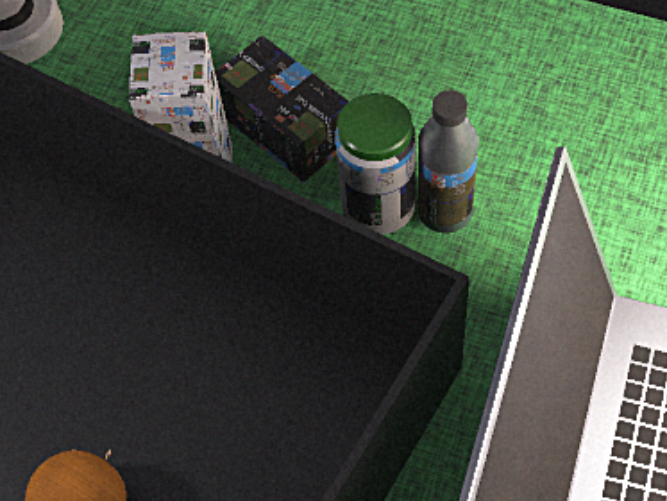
- range to the box located at 281,106 (inches): 44.6
- measured distance the surface at 360,194 to the jar located at 376,161 (inches): 2.1
- the laptop located at 657,492 depth (from camera) (inches): 37.9
- true distance the surface at 240,235 to the laptop located at 657,492 (inches): 17.0
- the surface at 27,25 vs the jar located at 376,161 closest: jar located at 376,161
- measured depth of the surface at 621,387 (inches): 40.0
